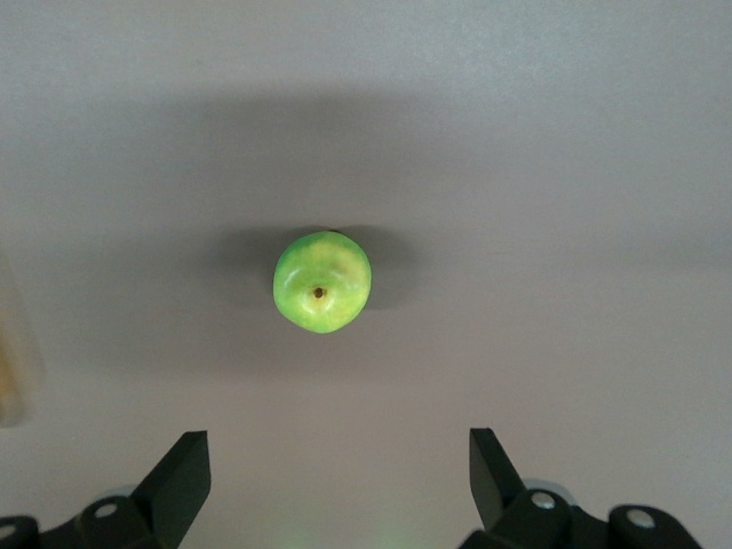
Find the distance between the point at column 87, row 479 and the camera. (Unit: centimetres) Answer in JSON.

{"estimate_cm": 54.0}

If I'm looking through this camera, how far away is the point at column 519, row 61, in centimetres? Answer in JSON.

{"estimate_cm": 32.5}

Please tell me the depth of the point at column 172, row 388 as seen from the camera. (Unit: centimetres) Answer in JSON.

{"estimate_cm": 47.1}

